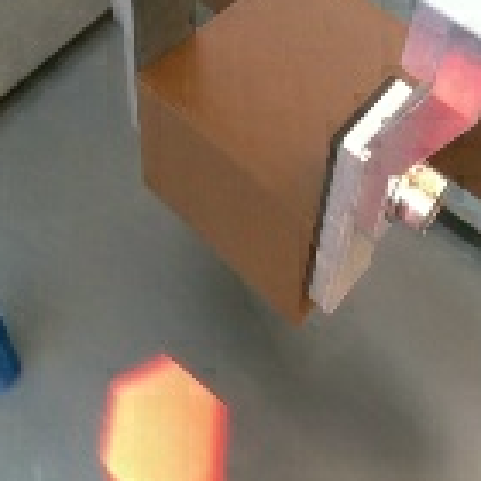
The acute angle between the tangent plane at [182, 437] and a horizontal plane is 2°.
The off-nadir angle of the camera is 41°.
